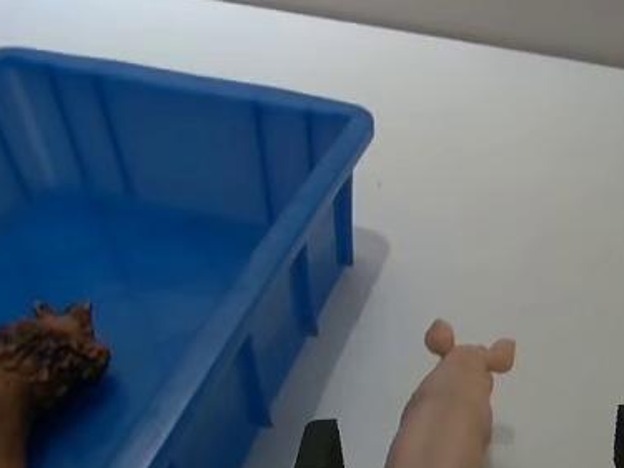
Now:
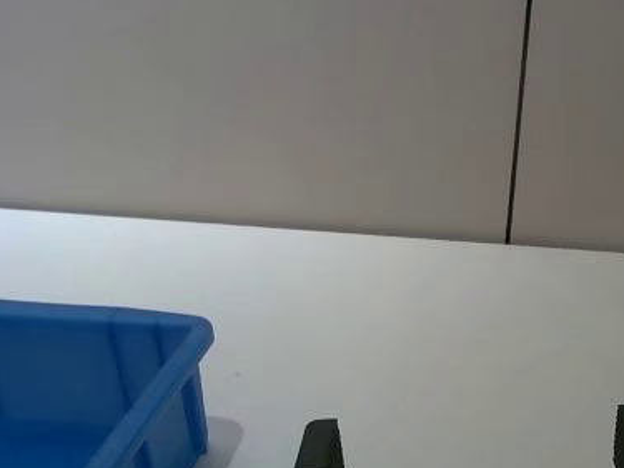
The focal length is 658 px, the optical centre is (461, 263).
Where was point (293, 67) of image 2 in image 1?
out of view
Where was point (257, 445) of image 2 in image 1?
[405, 264]
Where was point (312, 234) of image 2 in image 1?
[451, 41]
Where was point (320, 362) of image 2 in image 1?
[469, 182]
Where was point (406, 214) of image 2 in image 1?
[562, 28]
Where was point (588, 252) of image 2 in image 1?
out of view
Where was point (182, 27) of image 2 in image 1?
out of view
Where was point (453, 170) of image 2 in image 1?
out of view
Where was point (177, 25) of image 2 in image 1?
out of view
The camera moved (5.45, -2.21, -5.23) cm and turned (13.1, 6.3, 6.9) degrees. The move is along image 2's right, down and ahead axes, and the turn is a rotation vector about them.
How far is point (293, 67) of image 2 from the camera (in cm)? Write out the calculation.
Same point in image 1: out of view, so can't triangulate
Depth by eye ≈ 53.9 cm
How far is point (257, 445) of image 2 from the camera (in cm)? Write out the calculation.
Same point in image 1: (405, 264)
Lens distortion: small
Corrected for the turn = (405, 264) rotated by (-13.1, -6.3, -6.9) degrees = (338, 430)
Disparity in x = 338 − 257 = 81 px
Pixels from centre = 338 − 461 = -123 px
Depth = (focal length × move right − pixels from centre × move ahead) ÷ disparity = (658 × 5.45 − (-123) × (-5.23)) ÷ 81 = (3586.1 − 643.29) ÷ 81 = 2942.81 ÷ 81 = 36.3 cm
